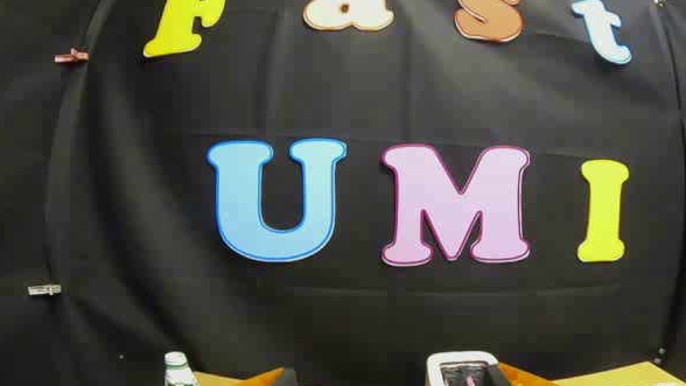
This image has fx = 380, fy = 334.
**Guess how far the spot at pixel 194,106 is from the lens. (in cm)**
89.2

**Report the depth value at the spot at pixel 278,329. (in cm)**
83.6

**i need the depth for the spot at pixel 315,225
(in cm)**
84.8

